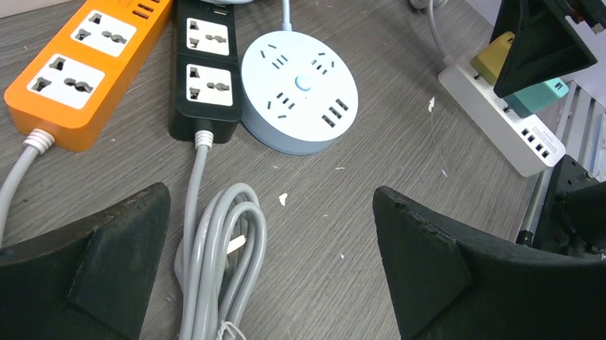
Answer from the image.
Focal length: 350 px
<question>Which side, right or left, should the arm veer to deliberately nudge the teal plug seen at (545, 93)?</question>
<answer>right</answer>
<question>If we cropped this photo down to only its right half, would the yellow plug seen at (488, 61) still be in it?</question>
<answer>yes</answer>
